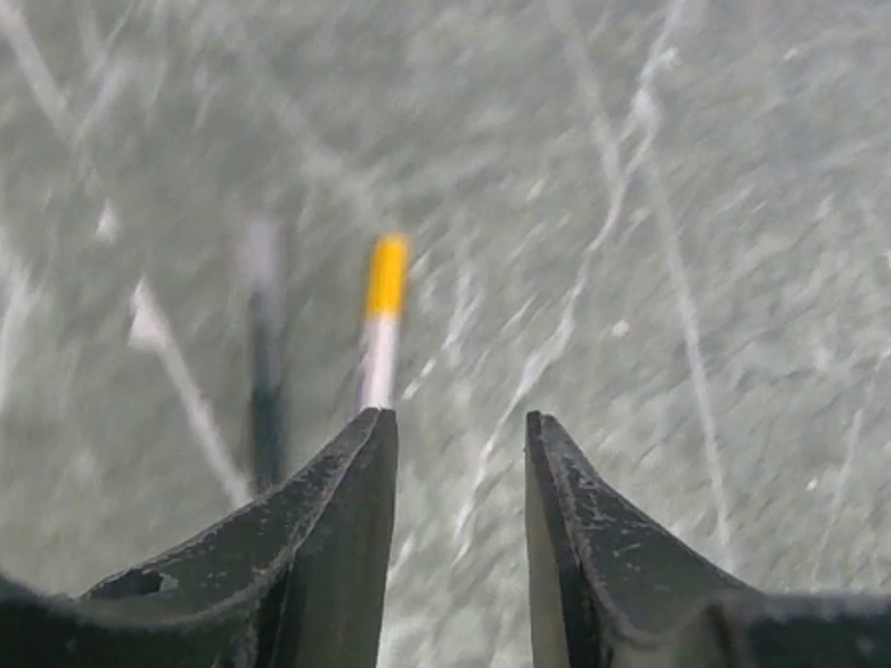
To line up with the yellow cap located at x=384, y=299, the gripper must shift left.
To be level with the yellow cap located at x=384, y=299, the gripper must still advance 0.123 metres.
